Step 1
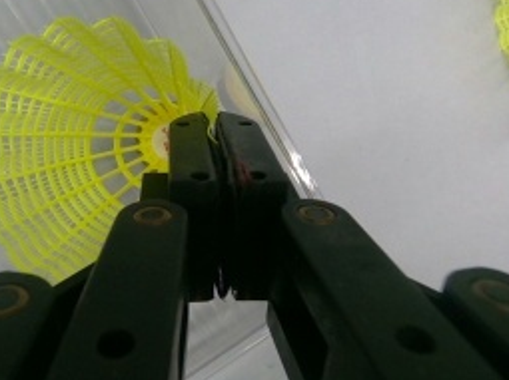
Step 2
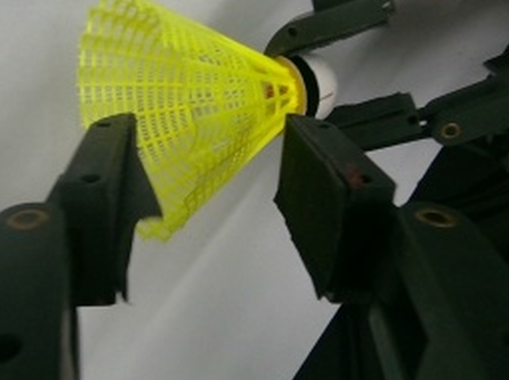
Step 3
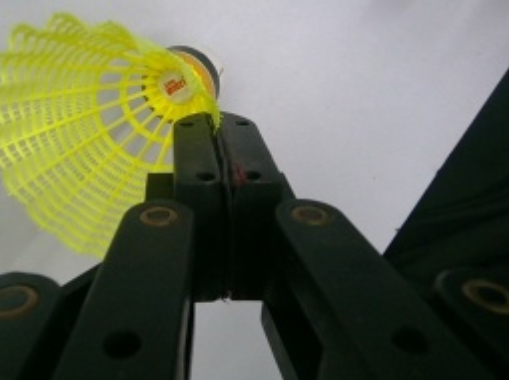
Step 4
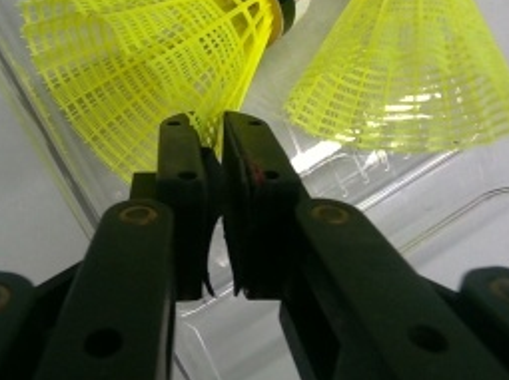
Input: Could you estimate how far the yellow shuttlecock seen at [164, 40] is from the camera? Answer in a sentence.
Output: From the lens, the yellow shuttlecock seen at [164, 40] is about 10.4cm away.
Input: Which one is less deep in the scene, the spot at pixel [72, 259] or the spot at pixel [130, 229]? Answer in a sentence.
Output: Looking at the spot at pixel [72, 259] and the spot at pixel [130, 229], what sits nearer the lens is the spot at pixel [130, 229].
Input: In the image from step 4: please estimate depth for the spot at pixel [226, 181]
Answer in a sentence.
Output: Along the camera's viewing axis, the spot at pixel [226, 181] is 10.0cm out.
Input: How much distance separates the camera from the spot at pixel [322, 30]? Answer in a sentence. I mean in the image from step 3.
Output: The camera is separated from the spot at pixel [322, 30] by 20.1cm.
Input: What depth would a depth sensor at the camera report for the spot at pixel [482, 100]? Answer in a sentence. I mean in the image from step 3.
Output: The spot at pixel [482, 100] has a depth from the camera of 24.3cm.
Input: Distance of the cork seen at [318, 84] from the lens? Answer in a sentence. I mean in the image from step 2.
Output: The distance between the lens and the cork seen at [318, 84] is 13.4cm.
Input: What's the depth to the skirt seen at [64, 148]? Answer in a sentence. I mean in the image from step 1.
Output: From where the picture was taken, the skirt seen at [64, 148] is about 15.1cm away.
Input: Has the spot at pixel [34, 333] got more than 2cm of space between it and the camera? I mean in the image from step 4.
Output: Yes
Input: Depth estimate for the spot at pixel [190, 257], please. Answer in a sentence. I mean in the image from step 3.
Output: From the lens, the spot at pixel [190, 257] is about 6.9cm away.
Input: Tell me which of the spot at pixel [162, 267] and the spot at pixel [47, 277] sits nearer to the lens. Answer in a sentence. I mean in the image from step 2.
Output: Of the two, the spot at pixel [162, 267] and the spot at pixel [47, 277], the one nearest the camera is the spot at pixel [47, 277].
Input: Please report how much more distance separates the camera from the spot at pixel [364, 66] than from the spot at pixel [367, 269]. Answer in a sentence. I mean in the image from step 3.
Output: The spot at pixel [364, 66] sits deeper in the scene than the spot at pixel [367, 269], by 14.4cm.
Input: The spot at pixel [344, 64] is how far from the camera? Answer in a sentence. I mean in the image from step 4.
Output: From the lens, the spot at pixel [344, 64] is about 13.5cm away.
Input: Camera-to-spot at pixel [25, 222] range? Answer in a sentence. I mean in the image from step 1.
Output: Measured from the camera, the spot at pixel [25, 222] is 15.0cm away.
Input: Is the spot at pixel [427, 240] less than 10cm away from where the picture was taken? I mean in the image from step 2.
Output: Yes
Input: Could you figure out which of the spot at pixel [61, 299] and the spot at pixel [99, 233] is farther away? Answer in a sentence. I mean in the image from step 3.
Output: Between the spot at pixel [61, 299] and the spot at pixel [99, 233], the object deeper in the scene is the spot at pixel [99, 233].
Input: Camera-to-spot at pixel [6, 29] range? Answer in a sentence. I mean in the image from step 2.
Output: Measured from the camera, the spot at pixel [6, 29] is 13.6cm away.
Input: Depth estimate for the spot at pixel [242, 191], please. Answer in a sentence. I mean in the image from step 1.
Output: Seen from the camera, the spot at pixel [242, 191] lies at a depth of 8.6cm.
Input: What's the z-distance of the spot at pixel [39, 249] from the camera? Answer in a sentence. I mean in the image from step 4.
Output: The camera sees the spot at pixel [39, 249] at a depth of 13.2cm.
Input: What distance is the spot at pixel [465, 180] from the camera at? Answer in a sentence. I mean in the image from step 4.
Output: The z-distance from the camera to the spot at pixel [465, 180] is 20.2cm.
